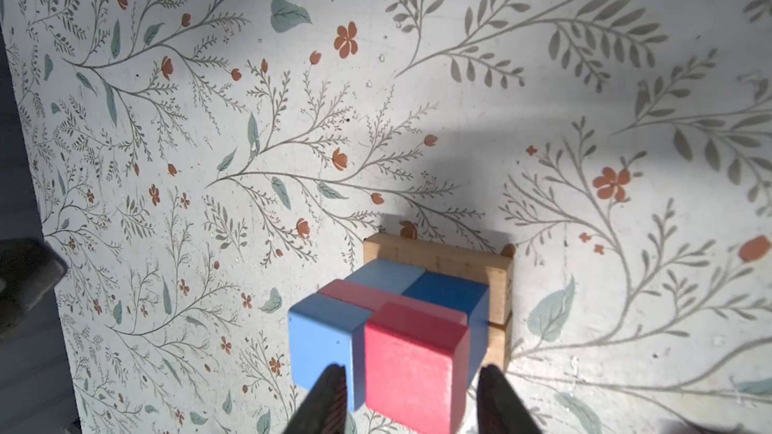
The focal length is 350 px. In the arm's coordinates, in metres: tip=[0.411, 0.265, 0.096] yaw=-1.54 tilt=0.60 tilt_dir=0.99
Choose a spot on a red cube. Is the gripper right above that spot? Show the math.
Red cube: at (413, 367)
Spot straight below the gripper: (424, 365)
Error right in the picture: about -0.003 m
Error up in the picture: about -0.002 m
Picture right, in the arm's axes = (cos(yaw), sin(yaw)) = (cos(-1.54), sin(-1.54)) = (0.031, -1.000)
Picture up, in the arm's axes = (-sin(yaw), cos(yaw)) = (1.000, 0.031)
Move = error right * picture right + error up * picture up = -0.003 * (0.031, -1.000) + (-0.002) * (1.000, 0.031) = (-0.002, 0.003) m
Goal = tip + move = (0.411, 0.265) + (-0.002, 0.003) = (0.409, 0.268) m
Distance to move = sqrt((-0.002)^2 + 0.003^2) = 0.004 m
Lined up (within 0.02 m)? 0.004 < 0.02, so yes
